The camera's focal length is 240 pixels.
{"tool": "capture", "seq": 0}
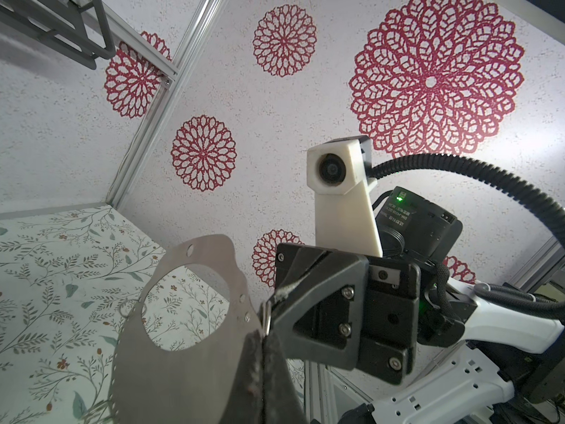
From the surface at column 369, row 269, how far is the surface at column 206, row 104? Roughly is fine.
The estimated distance from the surface at column 206, row 104 to the surface at column 369, row 269 is 0.67 m.

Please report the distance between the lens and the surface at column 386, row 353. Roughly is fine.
The surface at column 386, row 353 sits 0.15 m from the camera.

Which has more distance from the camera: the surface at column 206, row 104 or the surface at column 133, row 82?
Measured from the camera, the farther of the surface at column 133, row 82 and the surface at column 206, row 104 is the surface at column 206, row 104.

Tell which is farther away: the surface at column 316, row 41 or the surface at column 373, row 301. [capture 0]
Of the surface at column 316, row 41 and the surface at column 373, row 301, the one sitting further away is the surface at column 316, row 41.

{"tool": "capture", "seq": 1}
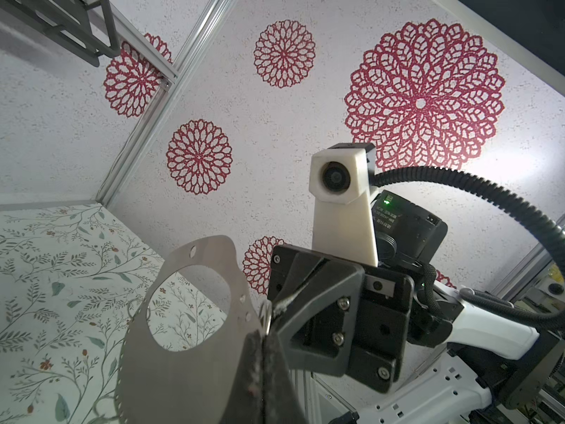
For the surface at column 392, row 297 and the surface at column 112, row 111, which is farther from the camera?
Between the surface at column 392, row 297 and the surface at column 112, row 111, the more distant from the lens is the surface at column 112, row 111.

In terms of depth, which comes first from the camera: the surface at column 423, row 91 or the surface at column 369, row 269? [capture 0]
Comparing the surface at column 423, row 91 with the surface at column 369, row 269, the nearer to the camera is the surface at column 369, row 269.

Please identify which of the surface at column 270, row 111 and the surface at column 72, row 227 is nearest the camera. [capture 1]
Comparing how far the surface at column 270, row 111 and the surface at column 72, row 227 are from the camera, the nearer is the surface at column 72, row 227.

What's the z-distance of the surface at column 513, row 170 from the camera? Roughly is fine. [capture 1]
The surface at column 513, row 170 lies at roughly 0.65 m from the camera.

